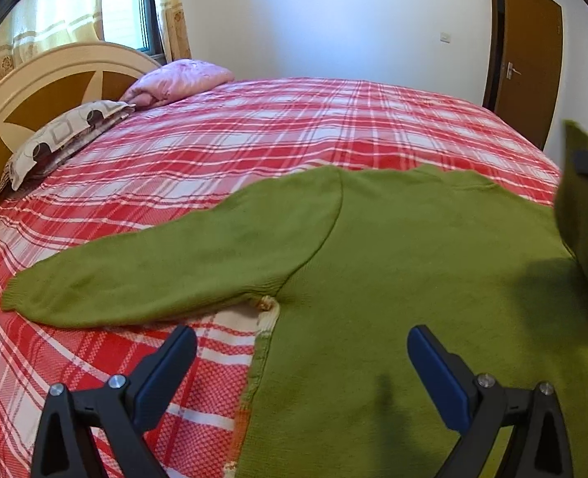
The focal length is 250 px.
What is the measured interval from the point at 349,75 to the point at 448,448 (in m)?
2.246

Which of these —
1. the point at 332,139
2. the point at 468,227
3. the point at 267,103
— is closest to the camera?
the point at 468,227

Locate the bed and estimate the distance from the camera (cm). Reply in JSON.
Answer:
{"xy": [291, 138], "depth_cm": 40.9}

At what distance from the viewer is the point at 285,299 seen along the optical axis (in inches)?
6.34

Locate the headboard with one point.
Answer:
(39, 92)

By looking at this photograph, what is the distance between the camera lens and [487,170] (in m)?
0.314

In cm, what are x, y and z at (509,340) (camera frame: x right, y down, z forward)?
(15.6, 7.1, 12.2)

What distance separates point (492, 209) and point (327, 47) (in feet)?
6.767

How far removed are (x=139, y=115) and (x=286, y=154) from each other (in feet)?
2.793

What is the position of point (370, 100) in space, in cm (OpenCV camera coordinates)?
(22.0, -41.4, 64.5)

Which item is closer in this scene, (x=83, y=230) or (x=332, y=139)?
(x=83, y=230)

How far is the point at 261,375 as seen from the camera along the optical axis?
124 mm

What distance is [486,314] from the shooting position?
0.141m

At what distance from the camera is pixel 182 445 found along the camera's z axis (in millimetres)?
94

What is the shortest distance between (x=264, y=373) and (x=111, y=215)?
0.294 meters

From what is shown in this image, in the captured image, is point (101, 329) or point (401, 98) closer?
point (101, 329)

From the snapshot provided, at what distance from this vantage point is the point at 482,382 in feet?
0.183

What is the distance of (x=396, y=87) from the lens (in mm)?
967

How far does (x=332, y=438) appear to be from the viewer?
0.320ft
